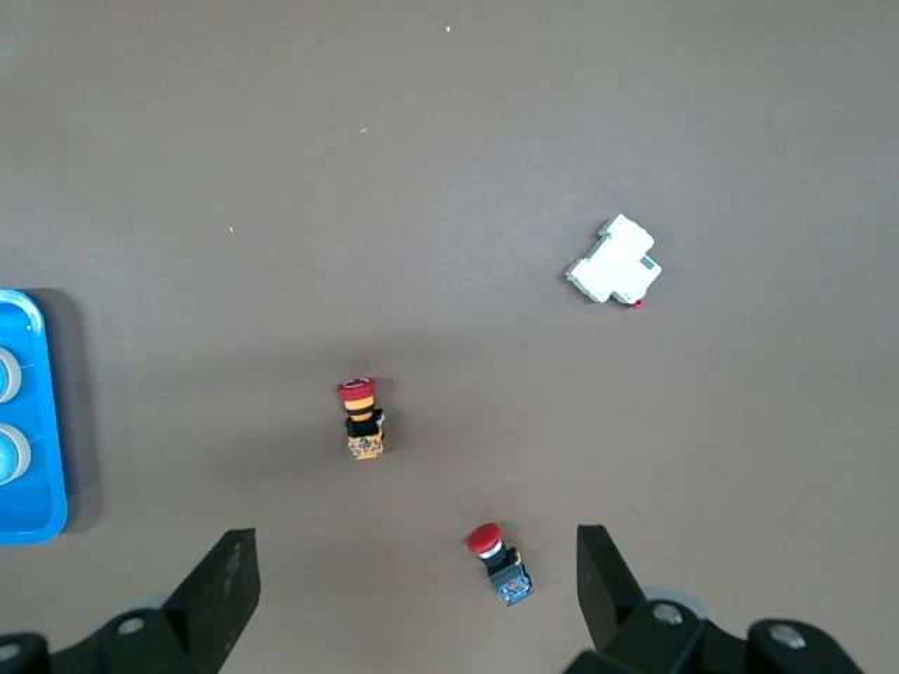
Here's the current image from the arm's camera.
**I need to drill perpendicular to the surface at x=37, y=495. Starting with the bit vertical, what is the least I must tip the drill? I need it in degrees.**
2°

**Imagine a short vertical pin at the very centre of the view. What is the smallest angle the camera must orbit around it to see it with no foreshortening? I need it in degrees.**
84°

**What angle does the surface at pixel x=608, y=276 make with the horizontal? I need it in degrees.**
1°

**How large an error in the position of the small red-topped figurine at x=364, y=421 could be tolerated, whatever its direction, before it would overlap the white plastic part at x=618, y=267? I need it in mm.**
214 mm

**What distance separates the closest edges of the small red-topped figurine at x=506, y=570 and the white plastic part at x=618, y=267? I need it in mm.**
252 mm

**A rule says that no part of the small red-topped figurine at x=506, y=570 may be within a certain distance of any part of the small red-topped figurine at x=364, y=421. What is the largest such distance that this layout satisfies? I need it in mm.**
129 mm

